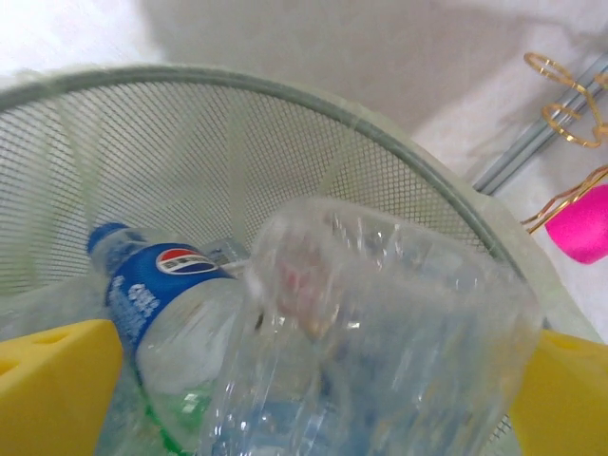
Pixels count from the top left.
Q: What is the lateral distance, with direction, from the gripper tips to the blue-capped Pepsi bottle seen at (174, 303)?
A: 0.050 m to the left
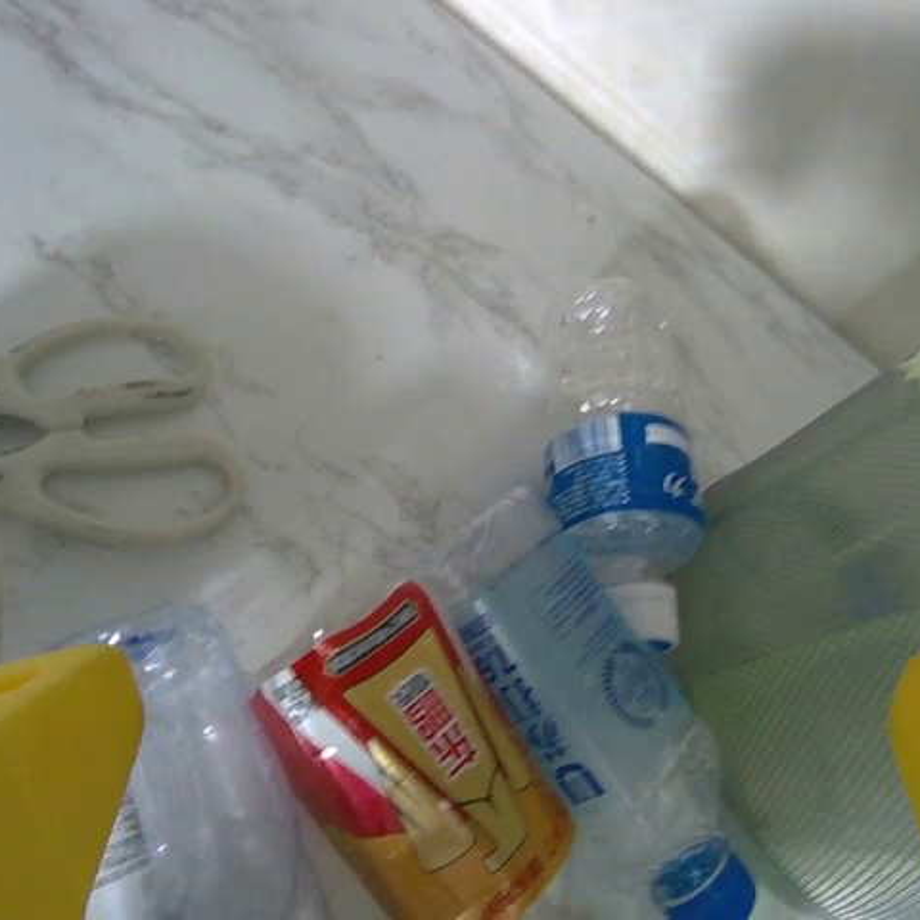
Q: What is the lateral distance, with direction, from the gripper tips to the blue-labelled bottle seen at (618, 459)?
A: 0.039 m to the right
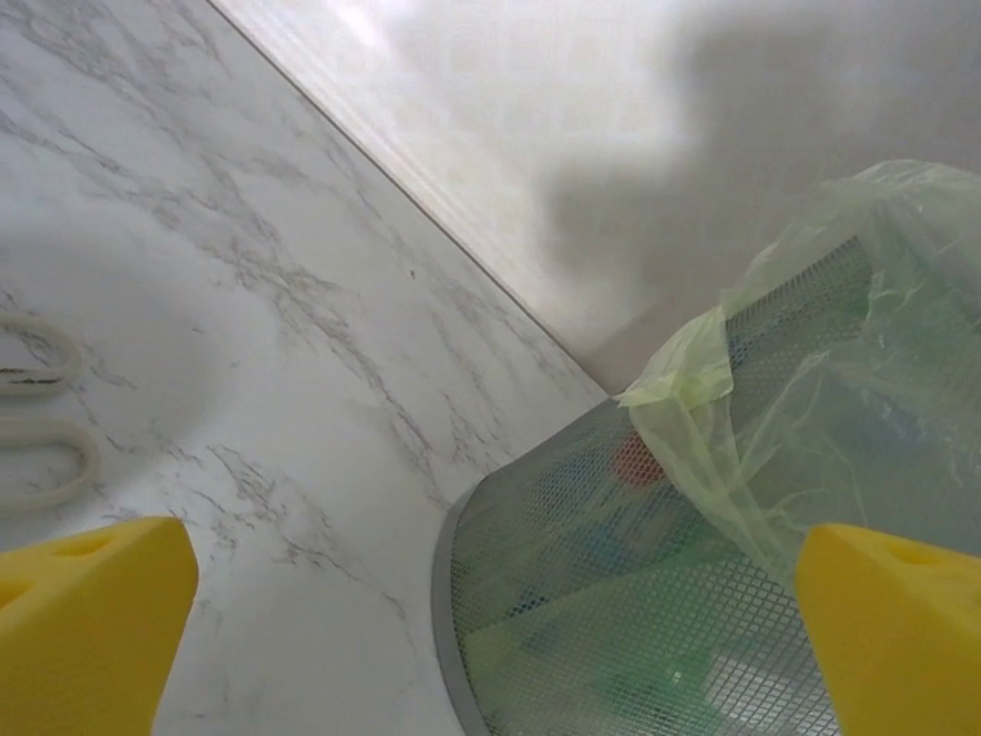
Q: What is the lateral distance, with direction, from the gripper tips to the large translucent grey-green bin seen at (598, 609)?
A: 0.045 m to the right
